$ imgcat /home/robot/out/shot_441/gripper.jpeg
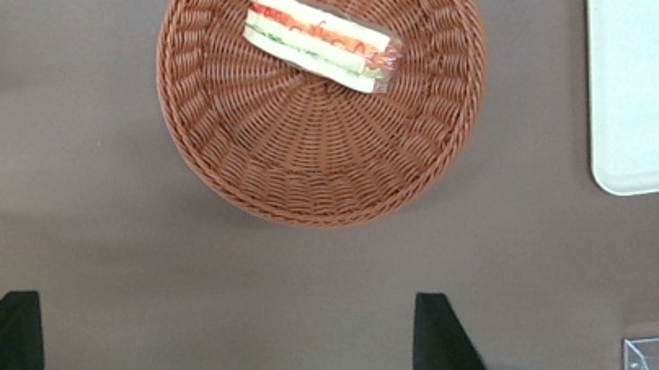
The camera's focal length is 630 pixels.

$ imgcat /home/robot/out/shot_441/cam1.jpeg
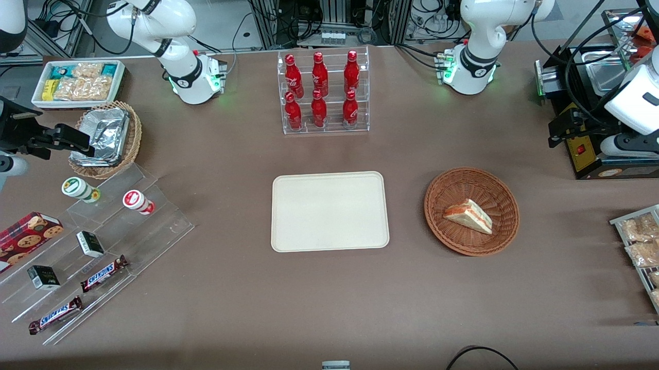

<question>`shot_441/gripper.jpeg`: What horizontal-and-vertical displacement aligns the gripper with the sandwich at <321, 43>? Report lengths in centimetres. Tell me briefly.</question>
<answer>That's 4.8 centimeters to the right and 3.9 centimeters up.</answer>
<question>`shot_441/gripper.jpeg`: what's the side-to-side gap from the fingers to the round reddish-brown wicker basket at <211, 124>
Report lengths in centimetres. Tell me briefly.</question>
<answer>Probably 5.1 centimeters to the left.</answer>
